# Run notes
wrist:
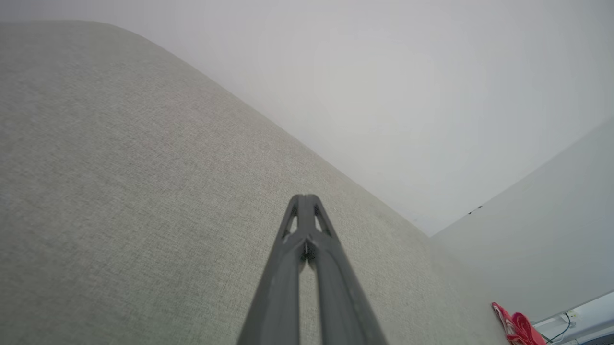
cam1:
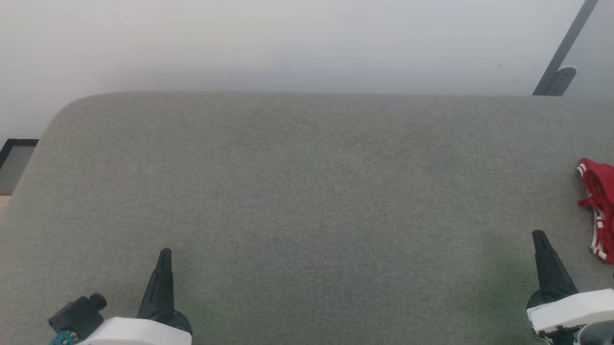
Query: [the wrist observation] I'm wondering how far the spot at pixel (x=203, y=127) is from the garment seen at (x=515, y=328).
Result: 688mm.
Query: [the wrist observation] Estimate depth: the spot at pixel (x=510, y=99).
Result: 590mm.
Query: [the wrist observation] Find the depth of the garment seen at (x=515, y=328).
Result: 451mm.
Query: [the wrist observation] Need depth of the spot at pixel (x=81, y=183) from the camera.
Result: 170mm.
